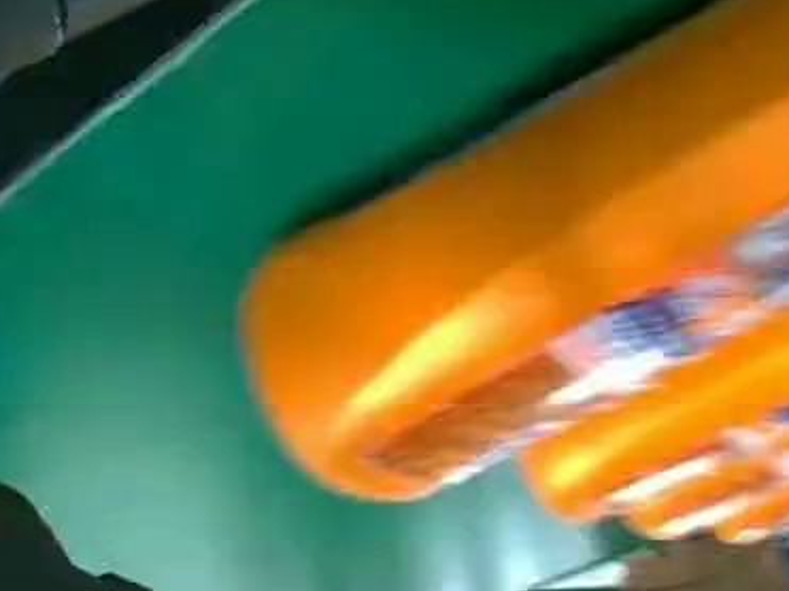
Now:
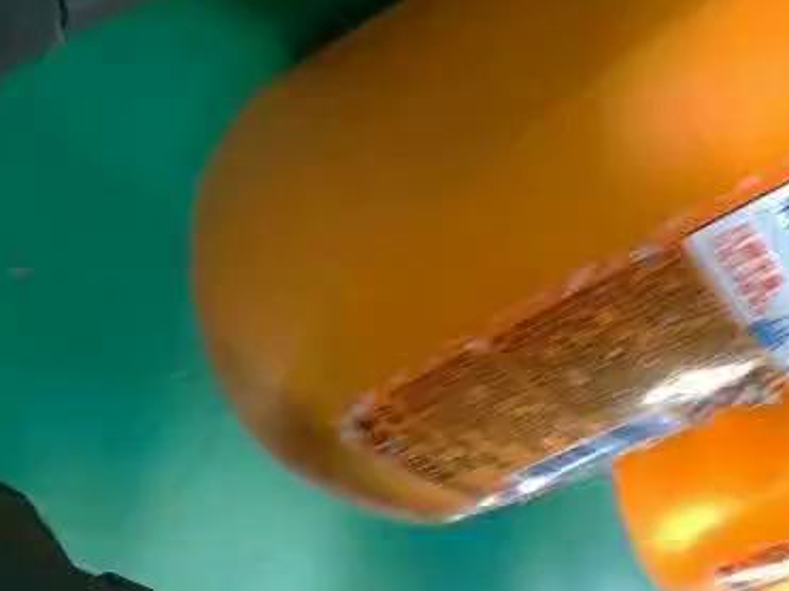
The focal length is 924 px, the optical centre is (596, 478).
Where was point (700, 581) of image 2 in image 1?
[583, 507]
